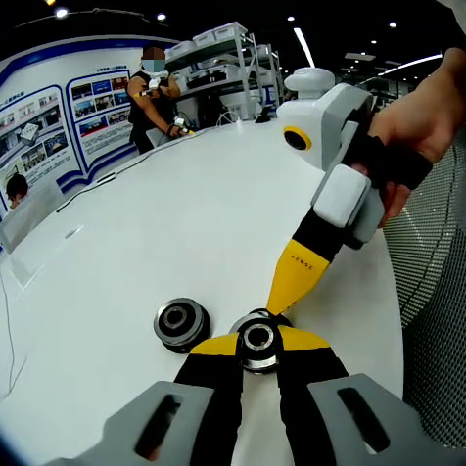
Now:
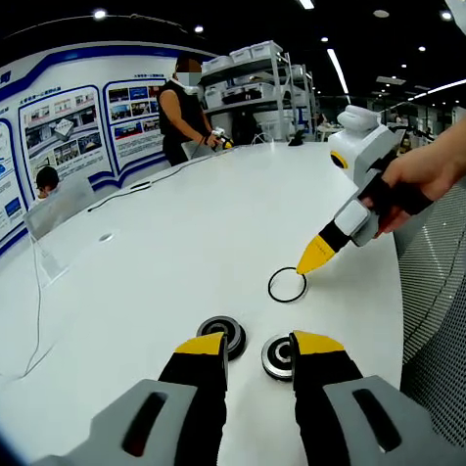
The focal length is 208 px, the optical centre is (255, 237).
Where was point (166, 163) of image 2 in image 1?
[135, 153]
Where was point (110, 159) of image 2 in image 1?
[77, 157]
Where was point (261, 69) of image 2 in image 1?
[226, 51]
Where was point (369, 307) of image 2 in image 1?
[352, 277]
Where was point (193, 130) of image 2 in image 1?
[160, 118]
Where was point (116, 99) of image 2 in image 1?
[80, 96]
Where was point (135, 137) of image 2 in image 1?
[101, 132]
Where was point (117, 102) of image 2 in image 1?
[81, 98]
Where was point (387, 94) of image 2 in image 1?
[356, 70]
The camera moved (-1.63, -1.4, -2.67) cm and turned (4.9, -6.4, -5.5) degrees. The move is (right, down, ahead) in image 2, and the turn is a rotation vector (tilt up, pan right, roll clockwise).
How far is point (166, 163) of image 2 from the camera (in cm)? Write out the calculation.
Same point in image 1: (135, 153)
Lens distortion: too large to triangulate
Depth by eye ≈ 244.3 cm
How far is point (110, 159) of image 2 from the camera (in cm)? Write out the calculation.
Same point in image 1: (77, 157)
Lens distortion: too large to triangulate
Depth by eye ≈ 170.3 cm
